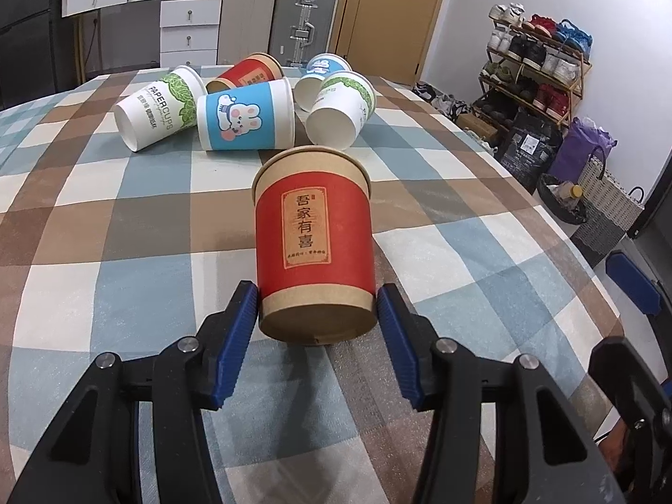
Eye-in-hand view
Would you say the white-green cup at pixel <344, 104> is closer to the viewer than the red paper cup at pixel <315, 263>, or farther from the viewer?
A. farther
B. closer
A
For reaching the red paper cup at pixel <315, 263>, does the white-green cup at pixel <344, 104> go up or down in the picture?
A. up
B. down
B
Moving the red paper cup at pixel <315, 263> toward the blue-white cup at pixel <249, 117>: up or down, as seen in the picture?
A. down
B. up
B
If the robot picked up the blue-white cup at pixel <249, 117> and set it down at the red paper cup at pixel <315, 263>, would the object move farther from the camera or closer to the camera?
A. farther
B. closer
B
